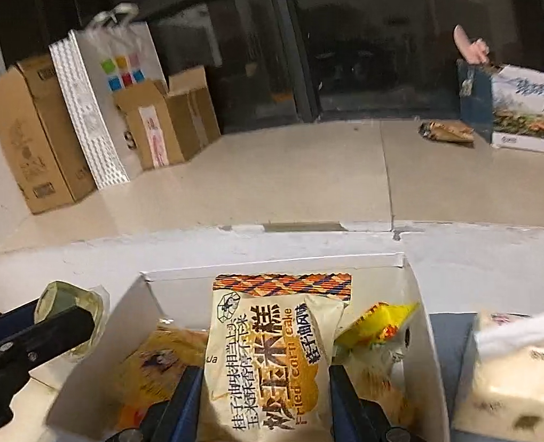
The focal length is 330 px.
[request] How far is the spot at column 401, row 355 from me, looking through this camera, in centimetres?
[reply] It's about 29.1 cm away.
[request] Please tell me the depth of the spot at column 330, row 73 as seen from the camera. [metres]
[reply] 0.781 m.
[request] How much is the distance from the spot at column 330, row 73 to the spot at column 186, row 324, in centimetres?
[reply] Approximately 70.1 cm.
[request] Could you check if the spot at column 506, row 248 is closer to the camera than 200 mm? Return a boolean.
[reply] False
